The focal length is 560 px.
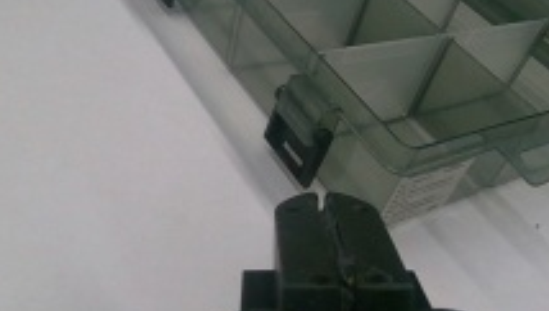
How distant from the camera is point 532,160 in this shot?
18.7 centimetres

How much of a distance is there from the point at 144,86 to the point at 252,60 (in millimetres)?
43

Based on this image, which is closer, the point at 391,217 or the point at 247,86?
the point at 391,217

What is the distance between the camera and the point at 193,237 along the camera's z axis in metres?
0.17

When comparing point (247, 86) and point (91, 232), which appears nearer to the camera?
point (91, 232)

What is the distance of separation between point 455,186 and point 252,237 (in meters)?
0.07

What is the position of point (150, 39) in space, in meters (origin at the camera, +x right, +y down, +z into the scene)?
(-0.054, -0.049, 0.245)

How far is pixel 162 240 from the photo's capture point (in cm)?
17.0

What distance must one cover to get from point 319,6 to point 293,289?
18.3cm

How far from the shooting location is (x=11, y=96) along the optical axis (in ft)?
0.66

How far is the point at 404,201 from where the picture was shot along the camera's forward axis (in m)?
0.18

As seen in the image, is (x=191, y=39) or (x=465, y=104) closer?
(x=465, y=104)

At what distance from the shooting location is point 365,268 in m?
0.08

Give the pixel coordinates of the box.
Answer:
[398,37]

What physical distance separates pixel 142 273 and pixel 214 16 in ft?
0.40

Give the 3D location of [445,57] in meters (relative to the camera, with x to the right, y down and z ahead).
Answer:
(0.066, -0.037, 0.221)

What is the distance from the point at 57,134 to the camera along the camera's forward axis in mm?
193

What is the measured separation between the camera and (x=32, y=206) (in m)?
0.17
